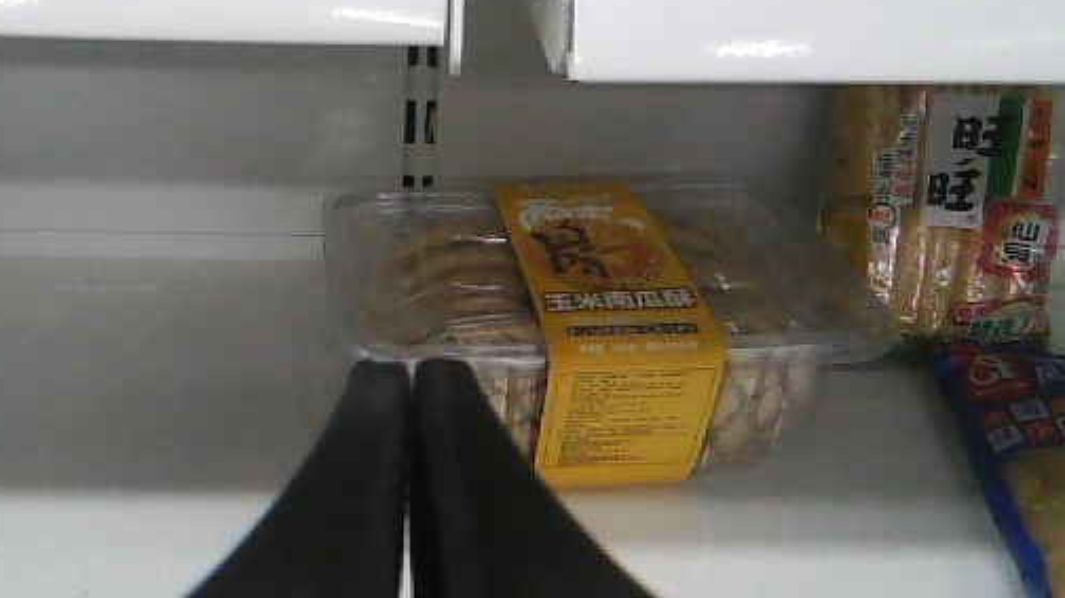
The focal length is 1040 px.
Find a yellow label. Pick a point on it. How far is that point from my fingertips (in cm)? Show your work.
Where the fingertips would meet: pixel (409, 432), depth ≈ 12.0 cm
Yellow label: pixel (637, 356), depth ≈ 41.7 cm
Forward = object depth - fingertip depth = 41.7 - 12.0 = 29.7 cm
Right of the fingertips ≈ 9.1 cm
Down from the fingertips ≈ 4.3 cm
Total distance = √(forward² + right² + down²) = √(29.7² + 9.1² + 4.3²) = 31.4 cm
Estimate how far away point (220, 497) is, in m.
0.466
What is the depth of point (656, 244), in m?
0.487
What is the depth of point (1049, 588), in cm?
39.5
